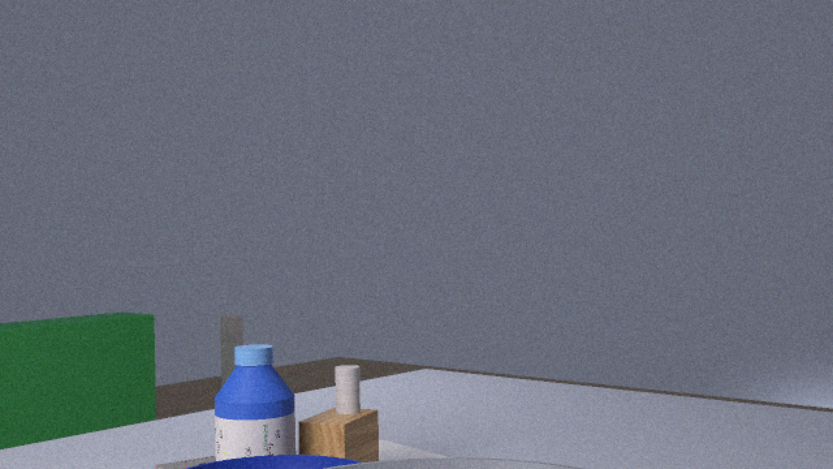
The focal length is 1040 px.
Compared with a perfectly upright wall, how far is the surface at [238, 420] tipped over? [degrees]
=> around 1°
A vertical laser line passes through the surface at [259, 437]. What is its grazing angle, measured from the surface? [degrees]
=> around 0°
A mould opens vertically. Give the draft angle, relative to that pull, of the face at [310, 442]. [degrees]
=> around 0°
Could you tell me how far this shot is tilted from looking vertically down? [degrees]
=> around 89°
